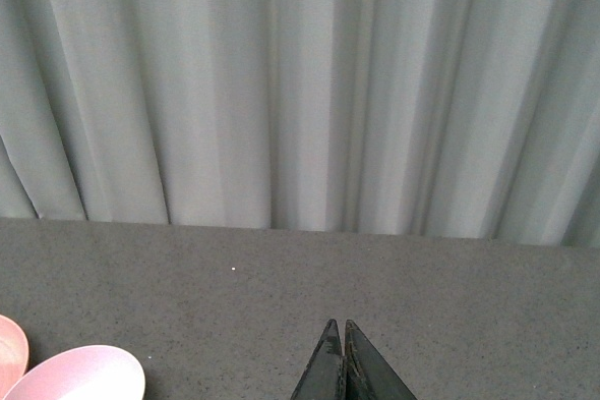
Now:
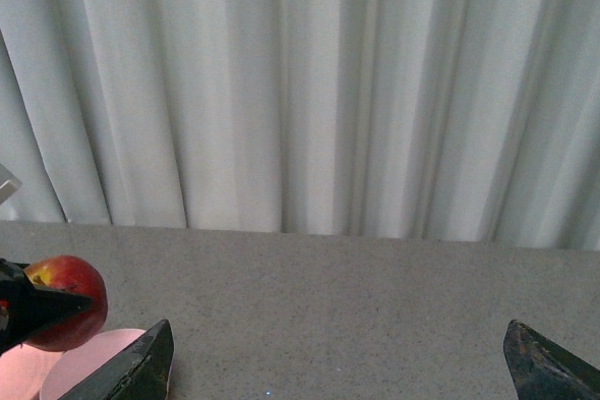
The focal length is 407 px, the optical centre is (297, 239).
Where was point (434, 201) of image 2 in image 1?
[434, 195]
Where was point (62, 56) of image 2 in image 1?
[23, 34]
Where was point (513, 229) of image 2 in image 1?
[517, 225]
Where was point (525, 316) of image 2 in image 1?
[534, 322]
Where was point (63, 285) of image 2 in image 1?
moved
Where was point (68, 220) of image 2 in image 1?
[39, 215]
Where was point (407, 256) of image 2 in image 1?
[406, 256]
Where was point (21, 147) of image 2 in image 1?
out of view
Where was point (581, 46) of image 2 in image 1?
[599, 26]
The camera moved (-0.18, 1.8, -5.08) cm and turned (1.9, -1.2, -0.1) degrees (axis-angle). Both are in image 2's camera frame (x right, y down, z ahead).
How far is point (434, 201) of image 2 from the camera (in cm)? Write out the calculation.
In image 1: (434, 195)
Lens distortion: small
With the camera's turn undone = (434, 195) rotated by (-1.9, 1.2, 0.1) degrees = (443, 209)
Shift in x = 443 - 434 = 9 px, too small to triangulate
Depth ≈ 73.1 cm
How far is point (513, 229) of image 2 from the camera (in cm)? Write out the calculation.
In image 1: (517, 225)
Lens distortion: small
With the camera's turn undone = (517, 225) rotated by (-1.9, 1.2, 0.1) degrees = (528, 239)
Shift in x = 528 - 513 = 15 px
Pixels from centre = 528 - 297 = 231 px
Depth = (focal length × move right - pixels from centre × move ahead) / shift = (407 × (-0.18) - 231 × (-5.08)) / 15 = (-73.26 - (-1173.48)) / 15 = 1100.22 / 15 = 73.3 cm
